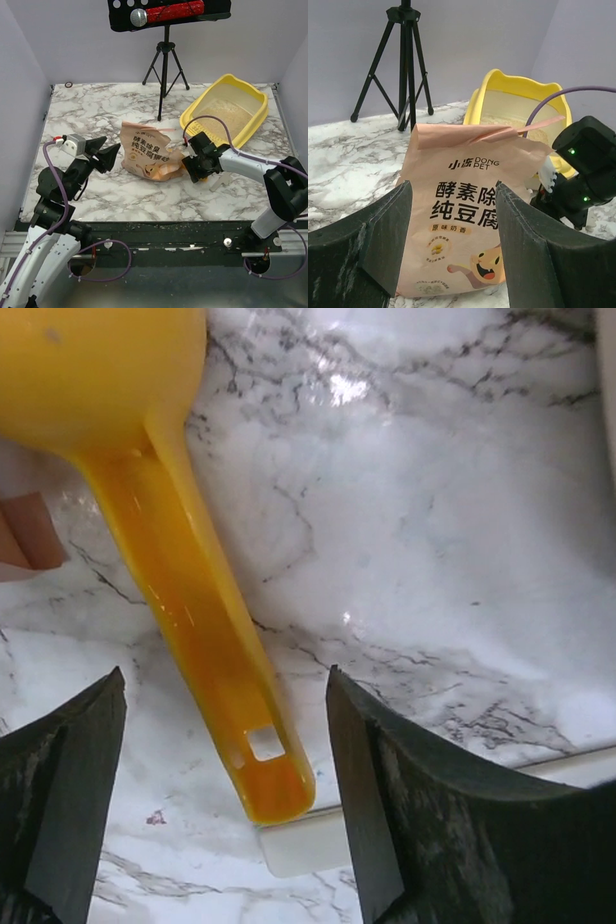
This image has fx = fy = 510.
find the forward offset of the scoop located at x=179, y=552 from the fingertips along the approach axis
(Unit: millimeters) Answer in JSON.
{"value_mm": 13}
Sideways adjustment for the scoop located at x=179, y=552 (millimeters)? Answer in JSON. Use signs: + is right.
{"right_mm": -11}
